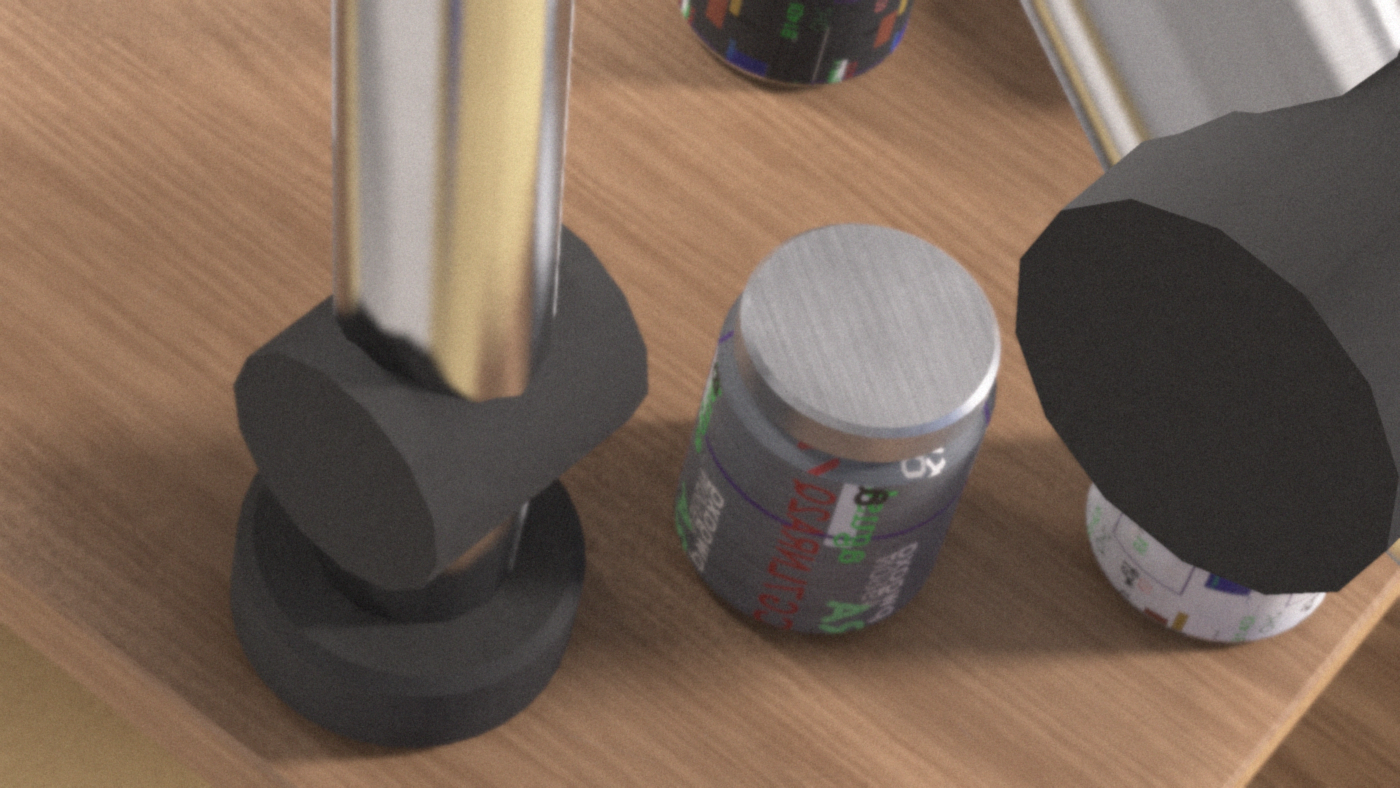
Input: From where this photo was taken, how far away is pixel column 559, row 614 in centimetres? Roughly is fine.
Output: 106
Input: Distance of the jar @ column 837, row 427 from the lens in centimetres? Roughly is fine.
Output: 103
Input: How far off is pixel column 1282, row 570 from whoever took this picture in centimetres? Roughly is fine.
Output: 61
Input: Please estimate how far pixel column 288, row 442 lies from pixel column 559, row 614. (Unit: centimetres) Roughly is fine.
Output: 10
Input: how about pixel column 791, row 303, is it farther than 200 cm from the camera
Output: No.
Input: Could you tell me how far apart the jar @ column 837, row 427 and pixel column 1337, row 606 really are in centimetres? Roughly is fine.
Output: 19
Input: Work out how far pixel column 864, row 462 is from pixel column 1005, row 707. (Unit: centimetres) Roughly is fine.
Output: 10
Input: Compute the depth of pixel column 1005, row 707 in camera coordinates. (Unit: centimetres) Roughly is fine.
Output: 111
